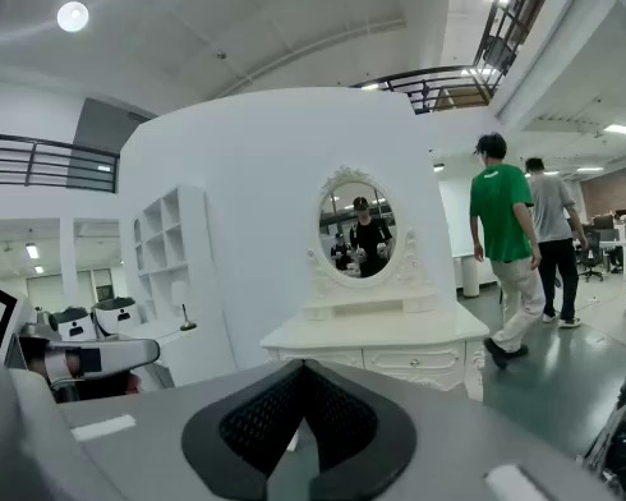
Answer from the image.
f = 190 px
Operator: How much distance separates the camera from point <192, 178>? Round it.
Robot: 1.5 m.
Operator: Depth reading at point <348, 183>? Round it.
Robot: 1.1 m.
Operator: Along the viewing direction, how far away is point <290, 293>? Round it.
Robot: 1.2 m.
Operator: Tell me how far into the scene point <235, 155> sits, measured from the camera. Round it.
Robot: 1.4 m.
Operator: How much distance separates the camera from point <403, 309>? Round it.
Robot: 0.9 m.
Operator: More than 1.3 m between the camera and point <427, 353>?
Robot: No.
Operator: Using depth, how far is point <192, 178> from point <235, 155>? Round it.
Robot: 0.5 m.
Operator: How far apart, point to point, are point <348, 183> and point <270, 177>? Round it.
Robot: 0.5 m.
